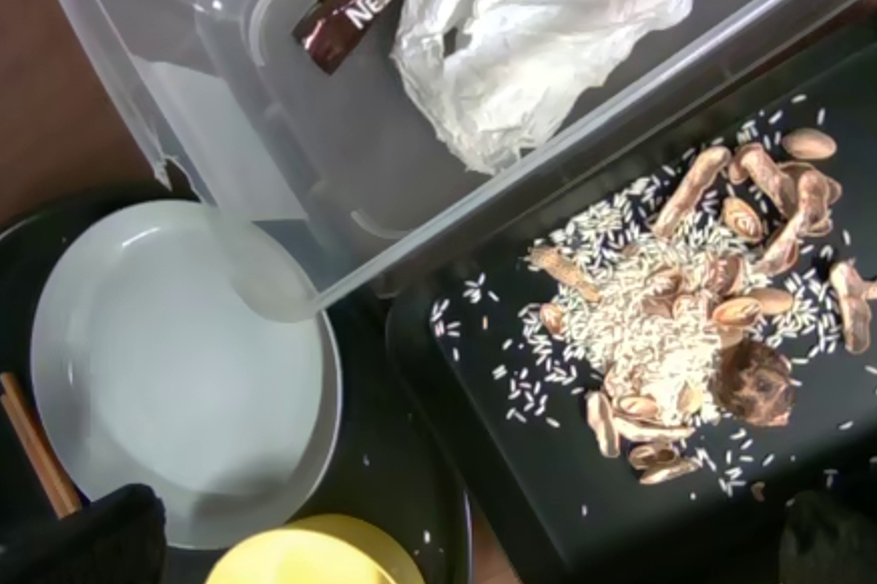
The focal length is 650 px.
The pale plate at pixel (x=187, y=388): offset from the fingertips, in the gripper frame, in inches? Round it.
left 6, down 5, forward 9
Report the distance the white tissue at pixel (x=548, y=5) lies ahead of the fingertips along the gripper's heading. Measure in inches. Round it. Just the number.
9
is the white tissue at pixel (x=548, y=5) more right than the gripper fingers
Yes.
